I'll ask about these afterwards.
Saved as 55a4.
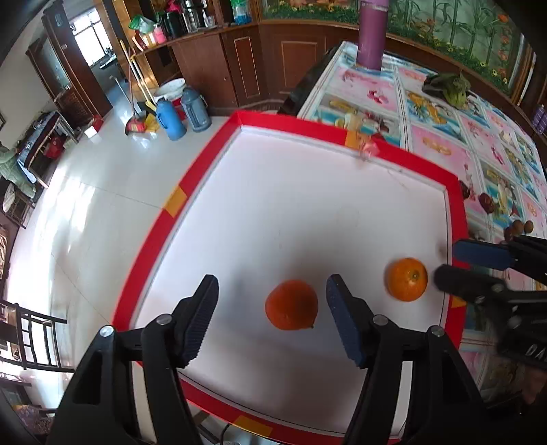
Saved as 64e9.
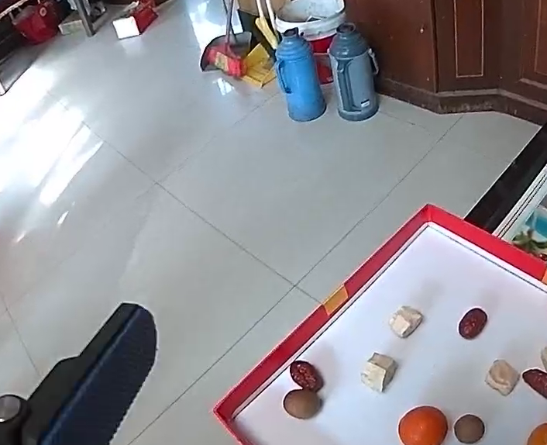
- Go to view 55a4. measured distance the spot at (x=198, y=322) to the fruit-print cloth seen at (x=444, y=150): 14.0 in
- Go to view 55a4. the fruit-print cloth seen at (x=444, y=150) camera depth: 8.6 in
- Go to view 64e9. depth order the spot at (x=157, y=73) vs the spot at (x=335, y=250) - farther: the spot at (x=157, y=73)
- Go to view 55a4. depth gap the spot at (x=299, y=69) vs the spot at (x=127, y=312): 37.6 in
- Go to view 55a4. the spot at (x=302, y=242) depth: 6.5 in
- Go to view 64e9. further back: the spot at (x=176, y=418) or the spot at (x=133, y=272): the spot at (x=133, y=272)
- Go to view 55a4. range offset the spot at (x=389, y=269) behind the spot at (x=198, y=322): 2.6 in
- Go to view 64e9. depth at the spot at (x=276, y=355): 14.3 in
